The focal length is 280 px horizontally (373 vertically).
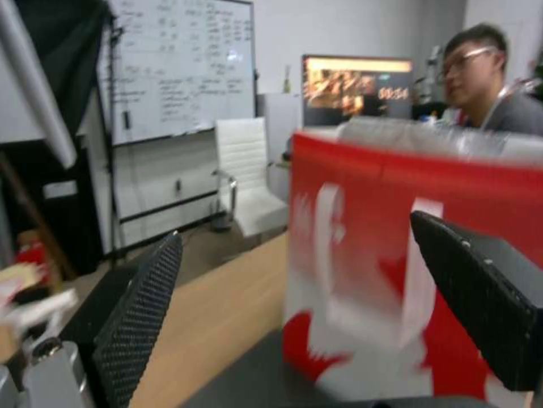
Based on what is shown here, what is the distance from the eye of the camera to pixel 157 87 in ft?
7.424

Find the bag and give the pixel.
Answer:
(407, 254)

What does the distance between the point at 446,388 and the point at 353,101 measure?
1279mm

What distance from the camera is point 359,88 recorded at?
140.4 centimetres

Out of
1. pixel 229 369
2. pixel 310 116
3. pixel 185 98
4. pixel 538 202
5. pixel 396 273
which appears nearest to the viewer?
pixel 538 202

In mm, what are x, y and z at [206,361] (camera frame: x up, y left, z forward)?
(-202, 111, 467)

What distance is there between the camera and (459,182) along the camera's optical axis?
0.758 feet

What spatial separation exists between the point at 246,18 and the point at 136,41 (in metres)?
1.008

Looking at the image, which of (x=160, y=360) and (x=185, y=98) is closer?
(x=160, y=360)

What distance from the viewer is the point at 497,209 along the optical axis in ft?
0.725

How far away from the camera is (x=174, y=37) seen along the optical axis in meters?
2.260

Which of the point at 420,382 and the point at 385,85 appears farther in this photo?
the point at 385,85

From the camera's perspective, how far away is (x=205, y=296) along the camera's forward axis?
0.615 meters

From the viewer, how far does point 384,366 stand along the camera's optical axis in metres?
0.323

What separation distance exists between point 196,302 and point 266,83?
2.595 metres

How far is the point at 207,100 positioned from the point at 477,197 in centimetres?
252.8

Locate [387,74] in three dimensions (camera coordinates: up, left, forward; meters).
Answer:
(0.499, -0.593, 1.405)

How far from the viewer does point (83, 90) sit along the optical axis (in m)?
0.957
